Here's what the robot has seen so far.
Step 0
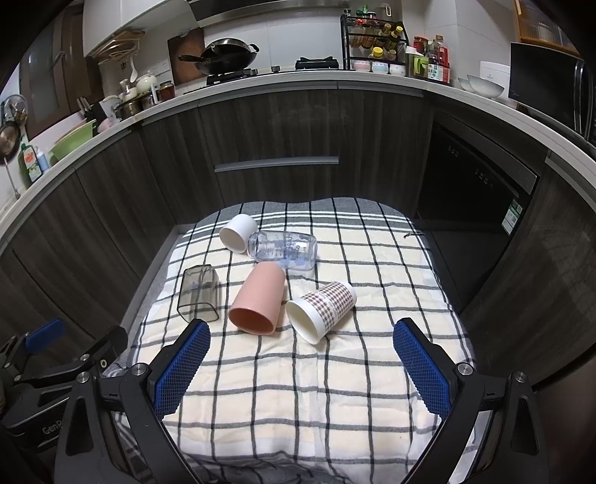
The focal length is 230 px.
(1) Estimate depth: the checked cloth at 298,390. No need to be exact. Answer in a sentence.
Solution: In this image, the depth of the checked cloth at 298,390 is roughly 28 centimeters.
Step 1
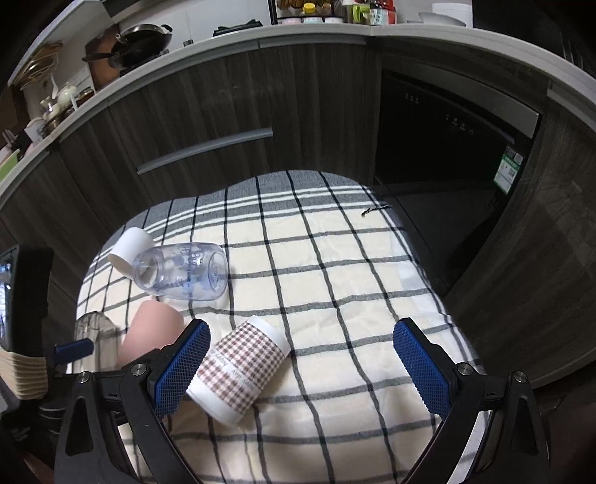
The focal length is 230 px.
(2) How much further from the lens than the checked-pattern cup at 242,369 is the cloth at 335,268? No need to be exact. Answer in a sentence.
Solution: Measured from the camera, the cloth at 335,268 sits behind the checked-pattern cup at 242,369 by 12 centimeters.
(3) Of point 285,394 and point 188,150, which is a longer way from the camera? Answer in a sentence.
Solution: Comparing point 285,394 with point 188,150, the object at greater depth is point 188,150.
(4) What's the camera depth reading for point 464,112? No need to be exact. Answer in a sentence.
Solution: From the viewpoint of this photo, point 464,112 is 32 centimeters away.
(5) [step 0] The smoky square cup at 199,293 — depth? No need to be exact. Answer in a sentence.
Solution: The distance from the camera to the smoky square cup at 199,293 is 35 centimeters.
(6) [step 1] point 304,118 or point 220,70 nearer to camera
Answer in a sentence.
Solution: Between point 304,118 and point 220,70, the one more in the foreground is point 220,70.
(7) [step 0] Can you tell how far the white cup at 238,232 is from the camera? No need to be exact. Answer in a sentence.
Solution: The photo places the white cup at 238,232 at a depth of 45 centimeters.
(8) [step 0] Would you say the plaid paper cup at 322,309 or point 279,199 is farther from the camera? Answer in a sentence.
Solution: Of the plaid paper cup at 322,309 and point 279,199, the one with the larger depth is point 279,199.
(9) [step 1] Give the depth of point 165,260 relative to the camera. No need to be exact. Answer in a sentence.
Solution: The distance from the camera to point 165,260 is 23 centimeters.
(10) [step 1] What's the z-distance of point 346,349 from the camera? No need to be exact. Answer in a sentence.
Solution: Along the camera's viewing axis, point 346,349 is 22 centimeters out.
